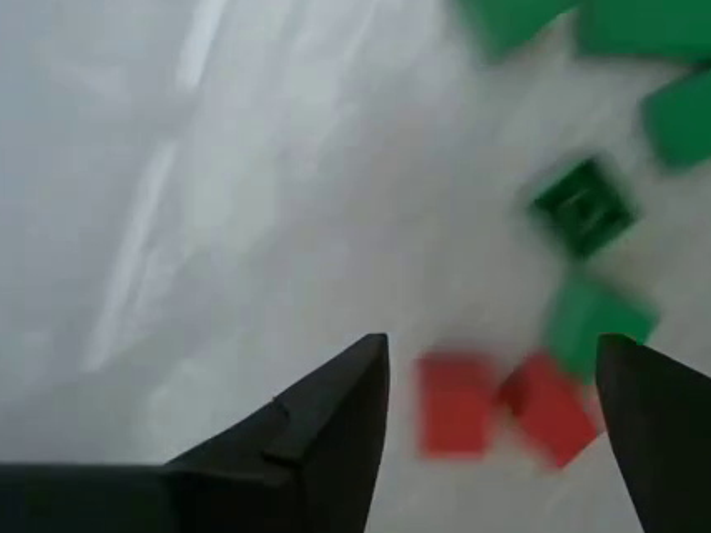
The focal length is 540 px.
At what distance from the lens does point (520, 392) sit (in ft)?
0.697

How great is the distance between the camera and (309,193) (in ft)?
0.697

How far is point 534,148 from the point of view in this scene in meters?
0.203

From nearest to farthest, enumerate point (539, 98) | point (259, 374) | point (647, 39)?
point (647, 39)
point (539, 98)
point (259, 374)

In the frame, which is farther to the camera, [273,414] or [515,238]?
[515,238]

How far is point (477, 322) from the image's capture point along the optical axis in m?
0.226

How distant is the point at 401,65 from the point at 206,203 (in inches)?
3.56

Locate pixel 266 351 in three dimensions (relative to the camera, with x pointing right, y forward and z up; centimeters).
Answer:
(-3.6, 23.3, -3.6)

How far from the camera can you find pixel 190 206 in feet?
0.709

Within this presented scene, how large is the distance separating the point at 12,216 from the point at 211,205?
0.074m

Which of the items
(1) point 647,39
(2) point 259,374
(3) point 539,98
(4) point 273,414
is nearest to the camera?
(4) point 273,414

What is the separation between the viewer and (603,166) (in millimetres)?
200

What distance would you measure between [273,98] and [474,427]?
0.145 m

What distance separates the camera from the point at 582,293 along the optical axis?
0.199 metres

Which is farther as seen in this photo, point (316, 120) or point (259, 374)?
point (259, 374)

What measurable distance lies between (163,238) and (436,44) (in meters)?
0.128

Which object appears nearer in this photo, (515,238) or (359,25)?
(359,25)

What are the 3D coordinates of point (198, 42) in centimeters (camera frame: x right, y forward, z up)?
(-5.5, 19.8, 7.9)

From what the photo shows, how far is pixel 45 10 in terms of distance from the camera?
198 millimetres

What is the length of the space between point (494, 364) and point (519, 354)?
0.039ft

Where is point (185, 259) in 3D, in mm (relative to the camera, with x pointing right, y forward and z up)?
(-66, 223, 3)

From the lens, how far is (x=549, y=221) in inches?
7.92
